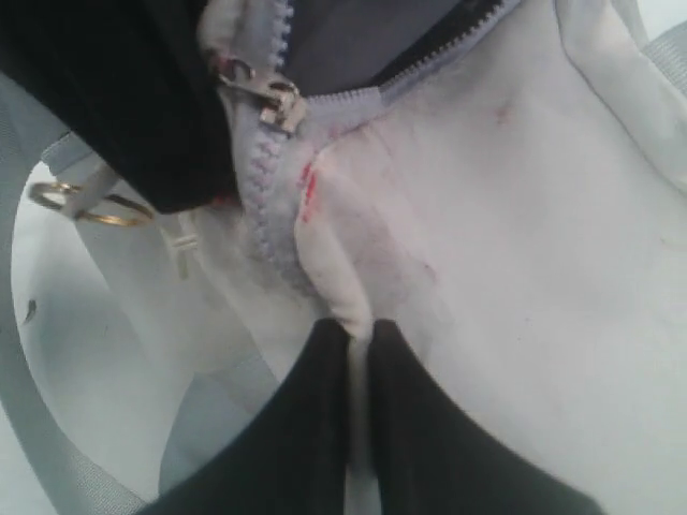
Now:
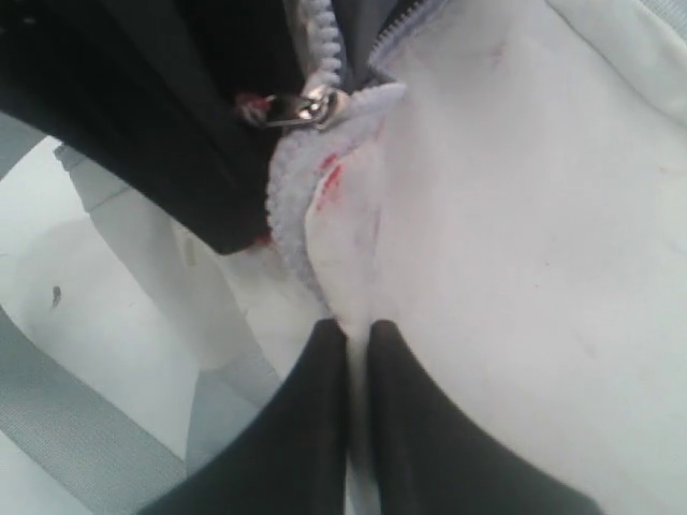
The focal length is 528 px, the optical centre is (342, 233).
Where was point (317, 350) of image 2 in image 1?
on the gripper
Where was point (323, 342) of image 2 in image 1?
on the gripper
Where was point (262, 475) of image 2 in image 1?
on the gripper
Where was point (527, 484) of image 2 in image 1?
on the gripper
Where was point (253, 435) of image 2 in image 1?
on the gripper
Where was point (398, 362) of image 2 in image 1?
on the gripper
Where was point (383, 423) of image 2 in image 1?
on the gripper
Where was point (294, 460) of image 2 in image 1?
on the gripper
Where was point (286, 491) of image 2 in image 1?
on the gripper
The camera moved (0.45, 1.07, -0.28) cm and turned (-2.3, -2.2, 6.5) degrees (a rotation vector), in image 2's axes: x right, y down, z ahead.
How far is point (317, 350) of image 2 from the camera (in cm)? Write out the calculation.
In image 1: it moves with the camera, so can't triangulate
Estimated depth ≈ 10.3 cm
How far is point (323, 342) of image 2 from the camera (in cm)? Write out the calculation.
In image 1: it moves with the camera, so can't triangulate
Estimated depth ≈ 10.5 cm
